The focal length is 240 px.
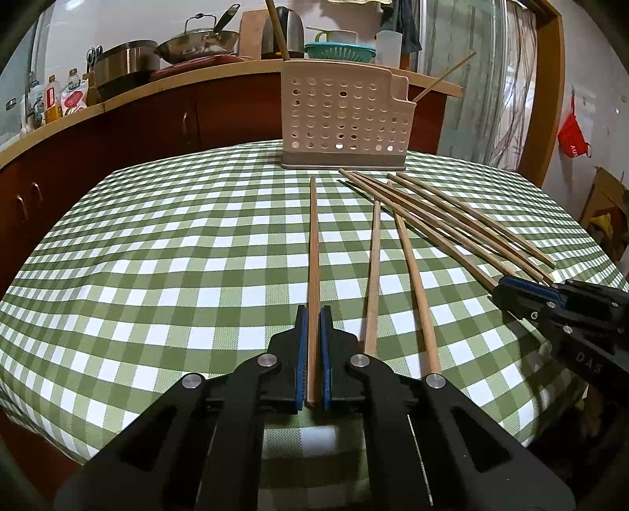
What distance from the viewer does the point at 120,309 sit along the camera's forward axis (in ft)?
0.398

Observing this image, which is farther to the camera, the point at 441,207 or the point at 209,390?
the point at 441,207

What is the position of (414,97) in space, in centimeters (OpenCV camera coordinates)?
(28.2, -44.3, 54.0)

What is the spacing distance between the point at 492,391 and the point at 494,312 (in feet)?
0.201

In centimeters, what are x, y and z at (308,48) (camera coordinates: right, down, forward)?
(-2.4, -78.0, 67.5)

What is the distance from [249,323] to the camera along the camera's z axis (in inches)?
4.99

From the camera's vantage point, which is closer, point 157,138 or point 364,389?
point 364,389

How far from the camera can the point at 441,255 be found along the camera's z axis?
0.580 feet

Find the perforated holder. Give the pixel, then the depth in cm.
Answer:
(346,122), 27.0 cm

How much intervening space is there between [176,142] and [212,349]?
2.298ft

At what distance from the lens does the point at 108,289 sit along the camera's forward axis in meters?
0.131

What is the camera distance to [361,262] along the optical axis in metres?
0.167

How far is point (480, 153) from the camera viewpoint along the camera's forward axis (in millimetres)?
1322

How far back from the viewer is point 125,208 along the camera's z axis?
22.8 cm

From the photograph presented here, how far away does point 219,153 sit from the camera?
368mm

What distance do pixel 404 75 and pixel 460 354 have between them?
67.5 cm

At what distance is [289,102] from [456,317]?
0.280m

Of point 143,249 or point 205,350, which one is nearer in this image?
point 205,350
